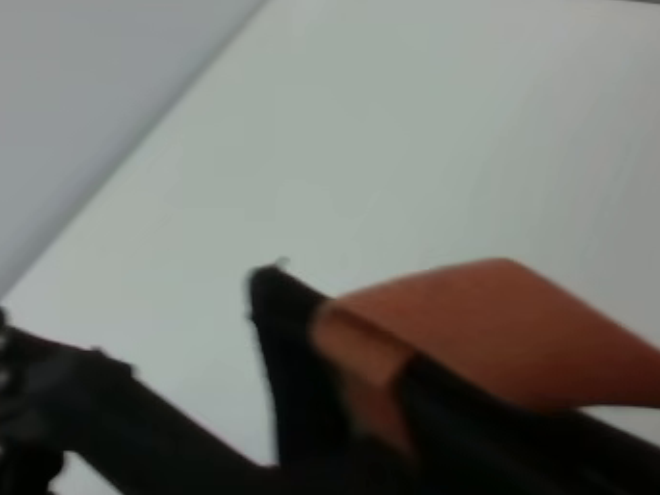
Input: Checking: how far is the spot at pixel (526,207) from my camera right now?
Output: About 52.2 centimetres
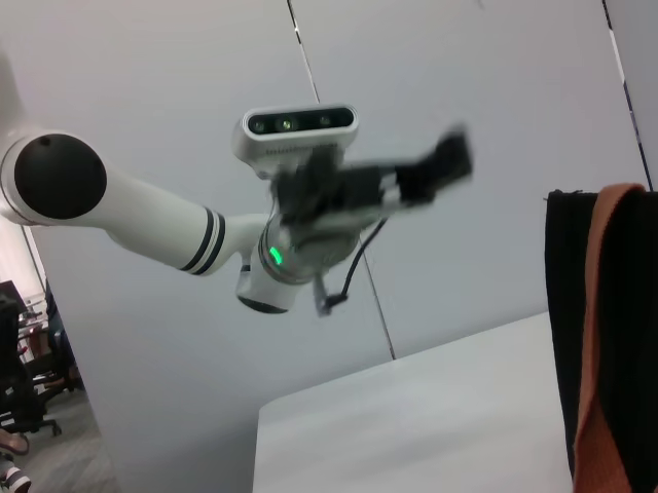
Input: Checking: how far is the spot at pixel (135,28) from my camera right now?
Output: About 75.0 centimetres
